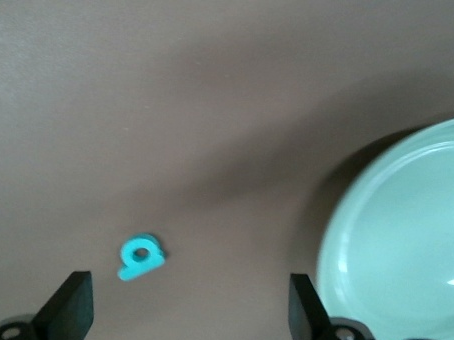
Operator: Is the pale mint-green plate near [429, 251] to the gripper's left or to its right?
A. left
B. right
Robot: B
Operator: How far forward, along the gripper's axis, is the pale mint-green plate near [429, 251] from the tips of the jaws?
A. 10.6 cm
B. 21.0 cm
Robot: A
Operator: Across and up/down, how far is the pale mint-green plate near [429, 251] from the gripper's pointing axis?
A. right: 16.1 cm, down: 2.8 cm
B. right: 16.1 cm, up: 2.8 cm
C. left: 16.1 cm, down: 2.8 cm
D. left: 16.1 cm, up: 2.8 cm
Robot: A
